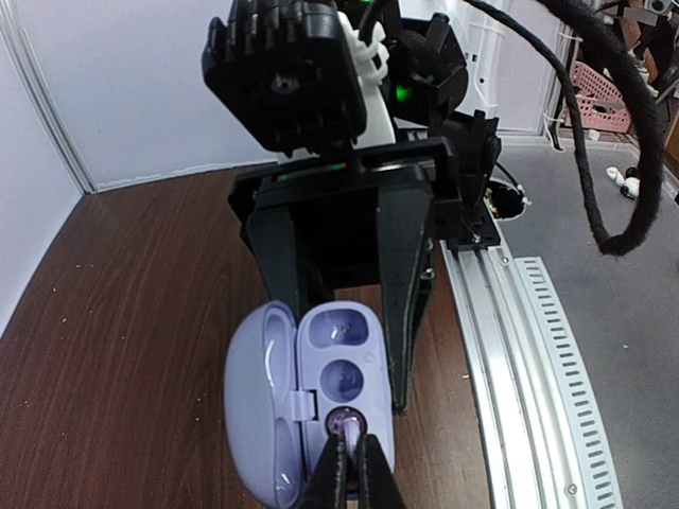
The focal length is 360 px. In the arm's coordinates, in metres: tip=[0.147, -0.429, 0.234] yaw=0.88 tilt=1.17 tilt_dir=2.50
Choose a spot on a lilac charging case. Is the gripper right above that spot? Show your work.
Lilac charging case: pixel (342, 351)
Spot straight below the gripper: (377, 505)
Offset right in the image ≈ -0.003 m
Offset up in the image ≈ 0.027 m
Image right, in the arm's axes = (cos(yaw), sin(yaw)) = (cos(0.88), sin(0.88)) = (0.637, 0.771)
Image up, in the arm's axes = (-sin(yaw), cos(yaw)) = (-0.771, 0.637)
Move = offset right × image right + offset up × image up = -0.003 × (0.637, 0.771) + 0.027 × (-0.771, 0.637) = (-0.023, 0.015) m
Goal = tip + move = (0.147, -0.429) + (-0.023, 0.015) = (0.124, -0.414) m
Length of the move = √((-0.023)² + 0.015²) = 0.027 m
Lined up (within 0.02 m)? 0.027 ≥ 0.02, so no
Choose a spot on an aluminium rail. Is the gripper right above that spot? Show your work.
Aluminium rail: pixel (509, 351)
Spot straight below the gripper: (377, 505)
Offset right in the image ≈ 0.142 m
Offset up in the image ≈ 0.142 m
Image right, in the arm's axes = (cos(yaw), sin(yaw)) = (cos(0.88), sin(0.88)) = (0.637, 0.771)
Image up, in the arm's axes = (-sin(yaw), cos(yaw)) = (-0.771, 0.637)
Move = offset right × image right + offset up × image up = 0.142 × (0.637, 0.771) + 0.142 × (-0.771, 0.637) = (-0.019, 0.200) m
Goal = tip + move = (0.147, -0.429) + (-0.019, 0.200) = (0.128, -0.229) m
Length of the move = √((-0.019)² + 0.200²) = 0.201 m
Lined up (within 0.02 m)? 0.201 ≥ 0.02, so no
